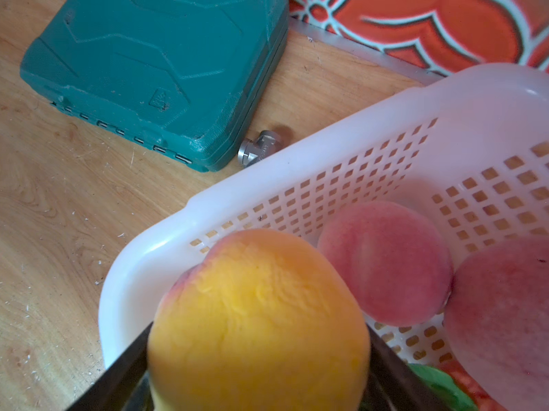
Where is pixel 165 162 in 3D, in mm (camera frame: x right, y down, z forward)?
(-123, -45, 248)

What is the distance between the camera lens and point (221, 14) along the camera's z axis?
0.220m

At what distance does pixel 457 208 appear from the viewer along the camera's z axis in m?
0.192

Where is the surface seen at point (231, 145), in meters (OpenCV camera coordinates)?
(-0.042, -0.054, 0.219)

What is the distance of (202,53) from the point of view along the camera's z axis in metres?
0.210

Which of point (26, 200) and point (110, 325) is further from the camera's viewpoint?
point (26, 200)

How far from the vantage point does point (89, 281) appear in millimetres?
220

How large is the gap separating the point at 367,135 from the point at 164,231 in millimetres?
121

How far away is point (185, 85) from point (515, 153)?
9.53 inches

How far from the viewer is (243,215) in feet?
0.446

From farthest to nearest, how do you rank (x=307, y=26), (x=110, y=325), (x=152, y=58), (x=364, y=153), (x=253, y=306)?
(x=307, y=26) → (x=152, y=58) → (x=364, y=153) → (x=110, y=325) → (x=253, y=306)

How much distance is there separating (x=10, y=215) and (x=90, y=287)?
13.4cm

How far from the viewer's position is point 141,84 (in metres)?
0.206

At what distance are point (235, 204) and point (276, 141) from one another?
4.93 inches

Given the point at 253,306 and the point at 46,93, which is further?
the point at 46,93

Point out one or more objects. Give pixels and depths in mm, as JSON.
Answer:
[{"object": "green tool case", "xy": [163, 71], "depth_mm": 207}, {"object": "basket", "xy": [290, 185], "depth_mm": 133}, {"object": "small metal fitting", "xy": [257, 147], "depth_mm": 231}, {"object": "yellow-orange peach", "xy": [255, 320], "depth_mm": 66}]

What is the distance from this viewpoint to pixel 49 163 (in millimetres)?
253

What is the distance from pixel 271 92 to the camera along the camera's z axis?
0.859 feet
